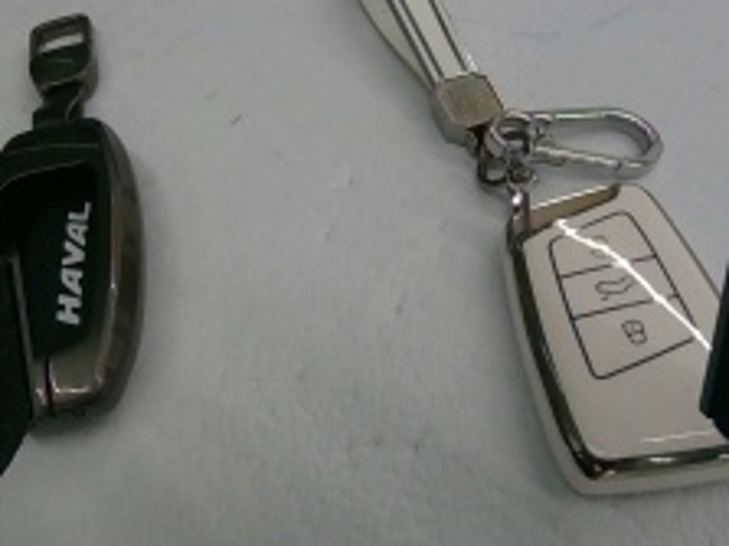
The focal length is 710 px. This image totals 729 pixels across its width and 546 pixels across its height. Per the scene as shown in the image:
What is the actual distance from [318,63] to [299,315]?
94mm

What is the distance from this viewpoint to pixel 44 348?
14.8 cm

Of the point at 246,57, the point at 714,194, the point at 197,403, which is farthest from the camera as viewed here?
the point at 246,57

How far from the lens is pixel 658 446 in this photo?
13.2 centimetres

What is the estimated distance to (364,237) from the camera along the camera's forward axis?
180mm

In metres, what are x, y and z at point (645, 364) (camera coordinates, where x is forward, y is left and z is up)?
(0.141, -0.053, -0.017)

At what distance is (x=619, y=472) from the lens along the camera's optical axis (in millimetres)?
131

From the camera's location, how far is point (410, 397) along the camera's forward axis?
0.153 m

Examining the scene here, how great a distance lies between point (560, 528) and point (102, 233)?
0.117m

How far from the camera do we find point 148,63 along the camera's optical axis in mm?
225

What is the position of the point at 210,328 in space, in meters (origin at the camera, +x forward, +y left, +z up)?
(0.164, 0.036, -0.013)

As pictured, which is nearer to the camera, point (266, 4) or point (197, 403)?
point (197, 403)

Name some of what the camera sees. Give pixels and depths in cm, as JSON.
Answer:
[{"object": "white key", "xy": [616, 335], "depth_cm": 14.5}, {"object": "dark key", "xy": [63, 266], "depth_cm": 16.1}]

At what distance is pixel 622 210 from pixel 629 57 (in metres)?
0.077

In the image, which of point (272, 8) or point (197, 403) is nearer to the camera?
point (197, 403)

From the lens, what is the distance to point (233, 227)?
0.183 metres

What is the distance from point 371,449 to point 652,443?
5.2cm

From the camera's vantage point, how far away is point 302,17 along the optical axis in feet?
0.776
